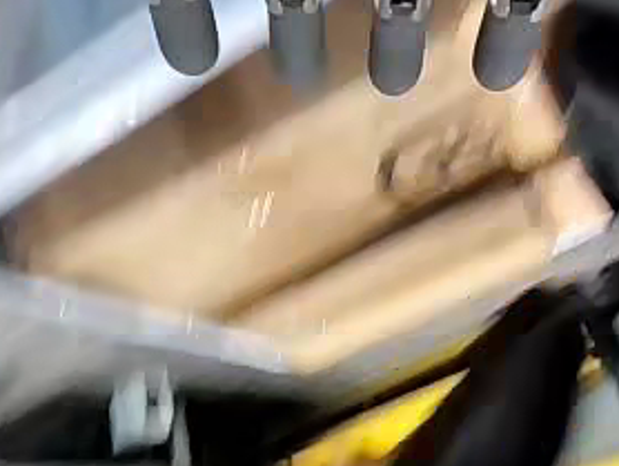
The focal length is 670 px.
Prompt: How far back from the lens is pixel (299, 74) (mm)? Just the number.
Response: 160

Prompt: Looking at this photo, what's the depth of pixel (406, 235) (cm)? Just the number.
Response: 42.2

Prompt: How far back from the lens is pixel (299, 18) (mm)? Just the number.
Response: 143

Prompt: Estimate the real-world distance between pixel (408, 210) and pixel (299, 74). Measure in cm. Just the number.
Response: 25.8

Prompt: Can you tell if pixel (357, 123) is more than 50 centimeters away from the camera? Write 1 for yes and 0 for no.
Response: 0

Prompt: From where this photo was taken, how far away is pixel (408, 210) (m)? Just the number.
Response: 0.410

